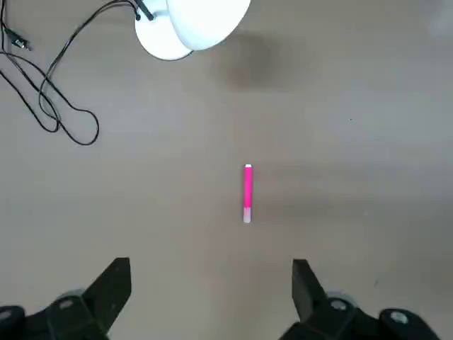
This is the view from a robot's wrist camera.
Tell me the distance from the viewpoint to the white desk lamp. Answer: approx. 0.326 m
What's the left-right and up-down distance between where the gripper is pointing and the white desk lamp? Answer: left 0.043 m / up 0.200 m
